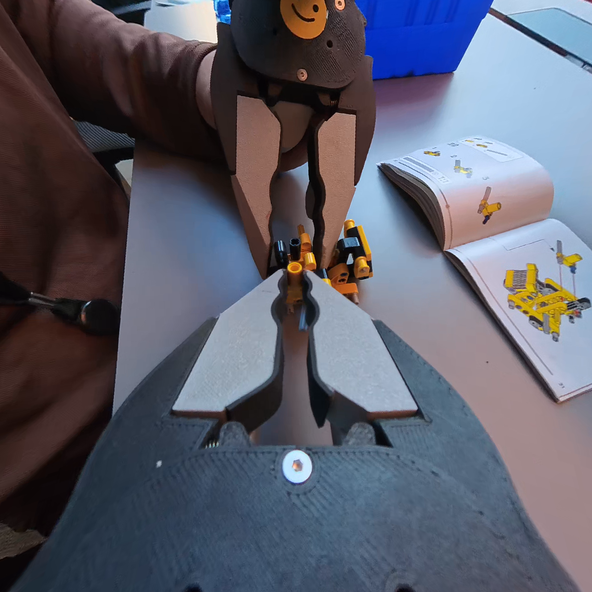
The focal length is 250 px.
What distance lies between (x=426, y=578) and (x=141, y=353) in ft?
0.610

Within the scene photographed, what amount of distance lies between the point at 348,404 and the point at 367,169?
0.254 m

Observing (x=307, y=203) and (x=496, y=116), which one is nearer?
(x=307, y=203)

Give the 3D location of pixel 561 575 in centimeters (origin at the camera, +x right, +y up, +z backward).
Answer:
(4.3, -4.6, -4.1)

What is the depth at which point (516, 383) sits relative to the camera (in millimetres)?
156

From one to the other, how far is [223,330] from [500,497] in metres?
0.083

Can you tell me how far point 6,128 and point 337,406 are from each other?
0.271 metres

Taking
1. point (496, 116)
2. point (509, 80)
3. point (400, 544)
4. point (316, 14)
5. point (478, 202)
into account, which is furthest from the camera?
point (509, 80)

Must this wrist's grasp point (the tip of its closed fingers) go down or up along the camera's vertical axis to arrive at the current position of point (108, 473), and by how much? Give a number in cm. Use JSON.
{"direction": "down", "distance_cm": 5.1}

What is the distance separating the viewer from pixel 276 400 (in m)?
0.073

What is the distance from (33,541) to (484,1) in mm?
820

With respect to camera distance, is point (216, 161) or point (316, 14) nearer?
point (316, 14)

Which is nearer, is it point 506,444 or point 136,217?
point 506,444

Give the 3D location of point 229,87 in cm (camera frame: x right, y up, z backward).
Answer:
(-3.6, 11.2, -13.3)

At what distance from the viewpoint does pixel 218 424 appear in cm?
6.2

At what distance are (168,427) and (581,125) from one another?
46.1 cm

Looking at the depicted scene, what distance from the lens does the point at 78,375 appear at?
0.200 metres

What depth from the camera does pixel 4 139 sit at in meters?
0.166

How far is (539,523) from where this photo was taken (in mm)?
125

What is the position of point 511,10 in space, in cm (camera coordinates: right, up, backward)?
(36.7, 48.7, -42.4)

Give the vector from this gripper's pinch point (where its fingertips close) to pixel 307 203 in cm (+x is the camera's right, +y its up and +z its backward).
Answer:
(1.0, 6.3, -5.5)

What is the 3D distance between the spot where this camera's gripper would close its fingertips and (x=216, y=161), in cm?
19.2

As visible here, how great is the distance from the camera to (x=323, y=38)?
5.35 inches

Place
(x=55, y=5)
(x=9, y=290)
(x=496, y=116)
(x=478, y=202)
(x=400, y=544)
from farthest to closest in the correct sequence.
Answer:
(x=496, y=116) > (x=55, y=5) > (x=478, y=202) > (x=9, y=290) > (x=400, y=544)

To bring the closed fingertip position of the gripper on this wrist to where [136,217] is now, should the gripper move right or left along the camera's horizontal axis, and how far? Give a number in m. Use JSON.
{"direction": "left", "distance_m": 0.149}

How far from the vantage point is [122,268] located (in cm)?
25.0

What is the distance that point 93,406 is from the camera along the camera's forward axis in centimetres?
20.5
